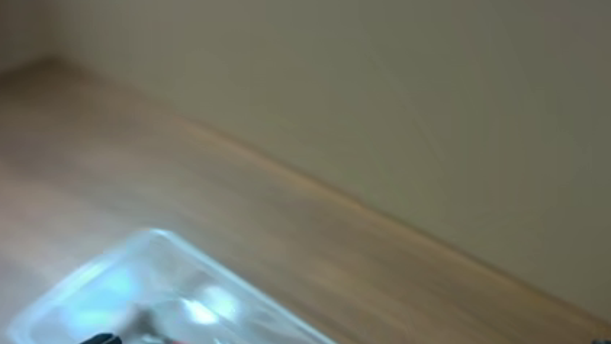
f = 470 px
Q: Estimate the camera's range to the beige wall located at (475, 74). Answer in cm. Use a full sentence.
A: The z-distance from the camera to the beige wall located at (475, 74) is 56.2 cm.
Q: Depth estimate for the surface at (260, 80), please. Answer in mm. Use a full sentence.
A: Relative to the camera, the surface at (260, 80) sits at a depth of 767 mm.
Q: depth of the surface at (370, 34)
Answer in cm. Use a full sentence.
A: The surface at (370, 34) lies at roughly 61.4 cm from the camera.
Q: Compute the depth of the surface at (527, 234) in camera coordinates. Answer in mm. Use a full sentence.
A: From the viewpoint of this photo, the surface at (527, 234) is 637 mm away.
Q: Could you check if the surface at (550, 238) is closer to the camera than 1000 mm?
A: yep
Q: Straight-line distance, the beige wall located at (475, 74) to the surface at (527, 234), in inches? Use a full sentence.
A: Taking depth into account, the beige wall located at (475, 74) and the surface at (527, 234) are 9.7 in apart.
